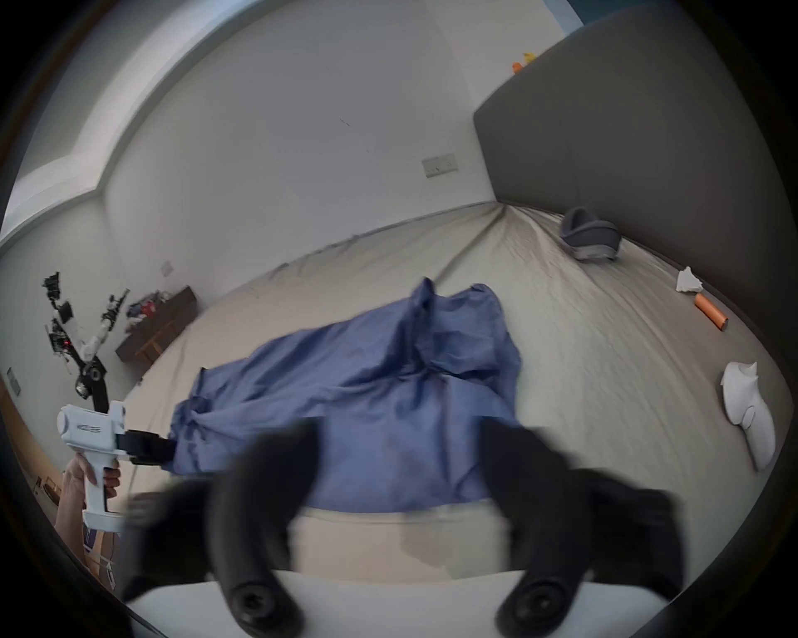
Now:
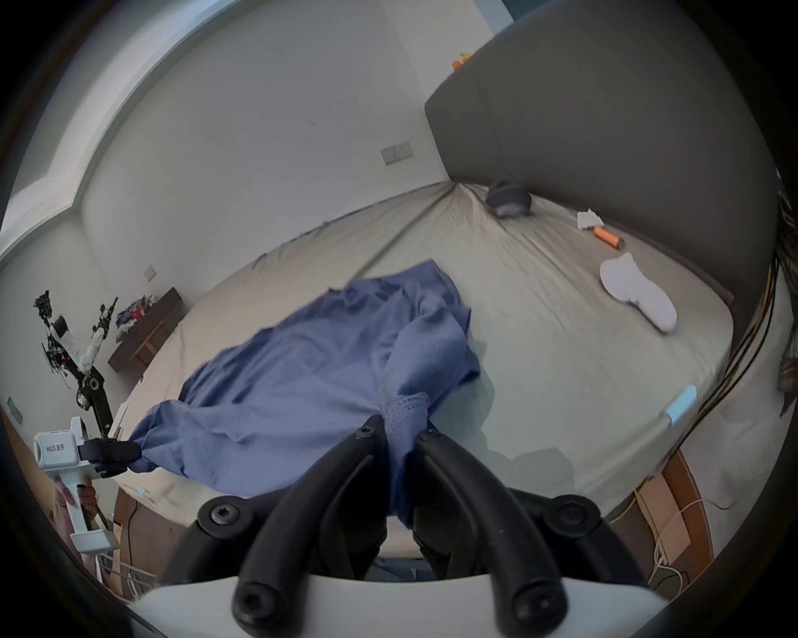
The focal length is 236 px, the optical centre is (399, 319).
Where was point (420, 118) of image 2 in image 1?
[467, 129]
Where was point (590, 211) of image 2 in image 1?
[688, 270]
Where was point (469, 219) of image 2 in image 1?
[539, 257]
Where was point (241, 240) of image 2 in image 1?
[262, 246]
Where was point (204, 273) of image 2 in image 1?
[221, 276]
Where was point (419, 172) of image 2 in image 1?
[464, 189]
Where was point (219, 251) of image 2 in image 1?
[238, 255]
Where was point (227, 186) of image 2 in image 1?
[252, 186]
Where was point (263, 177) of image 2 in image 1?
[290, 179]
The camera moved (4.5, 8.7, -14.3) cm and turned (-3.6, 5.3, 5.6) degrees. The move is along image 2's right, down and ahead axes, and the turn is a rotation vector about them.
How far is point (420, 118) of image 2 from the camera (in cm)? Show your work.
Same point in image 1: (467, 129)
Lens distortion: too large to triangulate
Depth ~ 103.3 cm
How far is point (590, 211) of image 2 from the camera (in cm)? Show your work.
Same point in image 1: (688, 270)
Lens distortion: too large to triangulate
Depth ~ 35.1 cm
